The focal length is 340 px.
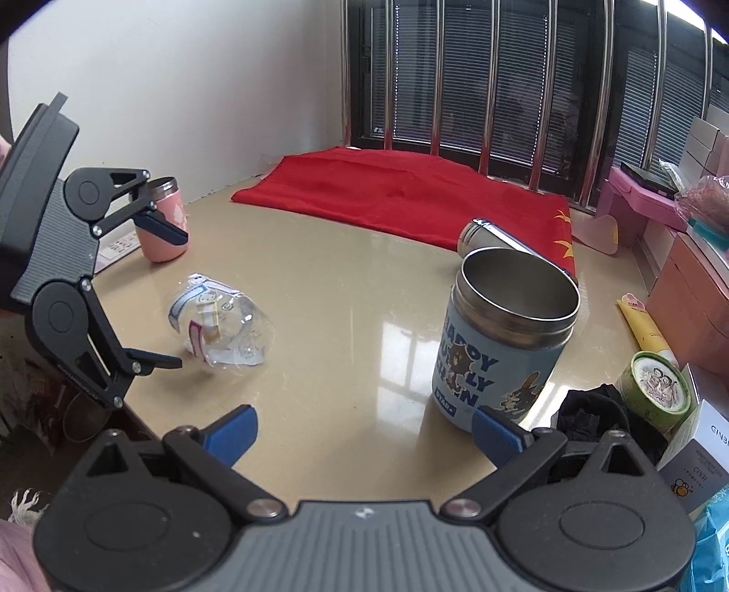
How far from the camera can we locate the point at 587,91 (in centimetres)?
52.0

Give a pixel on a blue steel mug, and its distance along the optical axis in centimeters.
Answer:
(506,337), 16.6 centimeters

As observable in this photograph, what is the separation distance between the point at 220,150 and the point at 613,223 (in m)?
0.858

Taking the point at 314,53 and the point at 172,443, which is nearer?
the point at 172,443

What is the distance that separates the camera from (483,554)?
0.141 feet

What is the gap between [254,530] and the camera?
48 mm

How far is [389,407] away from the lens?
0.844 feet

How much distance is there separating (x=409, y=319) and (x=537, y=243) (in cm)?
29.3

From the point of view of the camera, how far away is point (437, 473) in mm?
214

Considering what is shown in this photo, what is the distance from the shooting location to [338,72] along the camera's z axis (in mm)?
809

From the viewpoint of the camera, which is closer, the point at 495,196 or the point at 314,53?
the point at 495,196

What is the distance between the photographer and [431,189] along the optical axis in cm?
57.7

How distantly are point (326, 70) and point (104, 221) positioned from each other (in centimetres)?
97.6

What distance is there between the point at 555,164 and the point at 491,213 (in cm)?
39.1

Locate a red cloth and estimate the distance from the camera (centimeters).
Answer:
[410, 196], 57.8 centimeters

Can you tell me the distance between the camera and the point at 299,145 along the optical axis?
0.888 meters

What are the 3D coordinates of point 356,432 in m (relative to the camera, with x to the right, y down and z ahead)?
(-0.008, 0.077, 0.241)

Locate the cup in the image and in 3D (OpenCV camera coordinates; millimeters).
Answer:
[219, 328], at (-113, 0, 243)

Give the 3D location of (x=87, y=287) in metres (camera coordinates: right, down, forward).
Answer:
(-0.167, -0.025, 0.151)

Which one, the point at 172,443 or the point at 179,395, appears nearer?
the point at 172,443

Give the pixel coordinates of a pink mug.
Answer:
(161,248)
